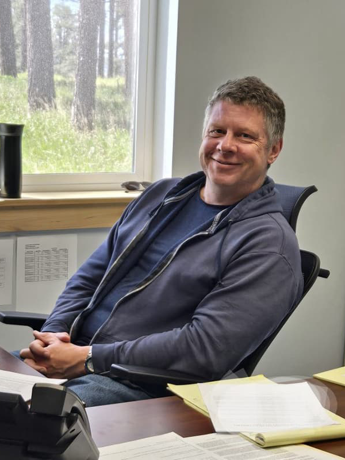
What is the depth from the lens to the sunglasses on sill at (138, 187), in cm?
287.9
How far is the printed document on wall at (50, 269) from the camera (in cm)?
270.5
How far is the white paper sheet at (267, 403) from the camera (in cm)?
124.5
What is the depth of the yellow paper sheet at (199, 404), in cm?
132.0
